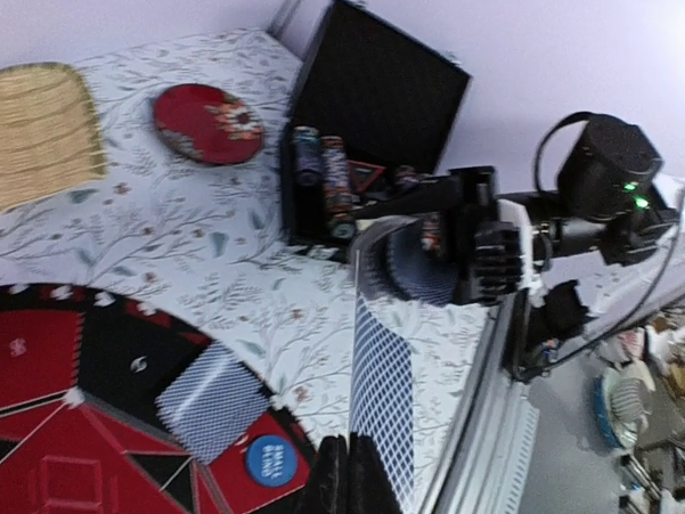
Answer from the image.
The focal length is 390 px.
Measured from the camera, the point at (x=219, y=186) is 18 inches away.
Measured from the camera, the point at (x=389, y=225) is 9 inches away.
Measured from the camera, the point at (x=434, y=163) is 27 inches away.
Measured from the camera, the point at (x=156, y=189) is 15 inches away.
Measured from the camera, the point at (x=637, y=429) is 26 inches away.
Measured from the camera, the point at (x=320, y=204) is 20 inches away.
